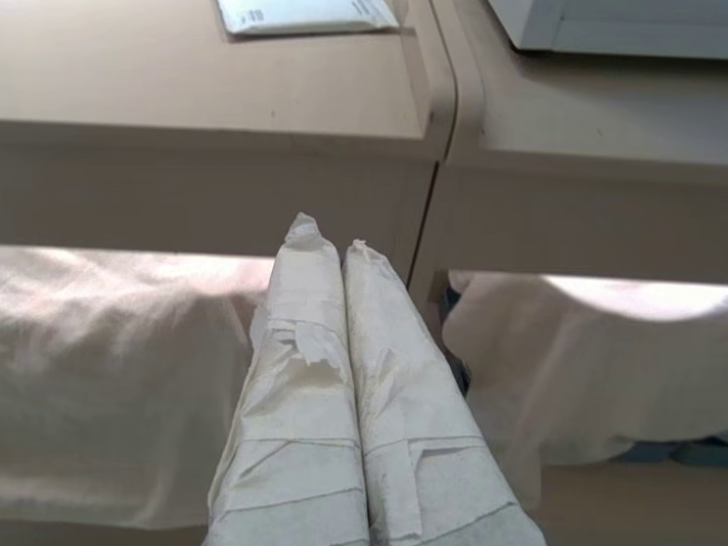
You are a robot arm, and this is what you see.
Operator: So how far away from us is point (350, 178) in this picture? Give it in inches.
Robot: Approximately 15 in.
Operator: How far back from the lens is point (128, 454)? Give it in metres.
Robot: About 0.67 m.
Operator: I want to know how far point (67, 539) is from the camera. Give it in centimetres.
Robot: Roughly 74 cm.
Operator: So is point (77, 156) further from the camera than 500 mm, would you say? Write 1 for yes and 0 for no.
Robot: 0
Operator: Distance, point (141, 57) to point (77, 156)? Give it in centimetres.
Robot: 9 cm
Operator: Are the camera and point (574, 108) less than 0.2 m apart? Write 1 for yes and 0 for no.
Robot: 0
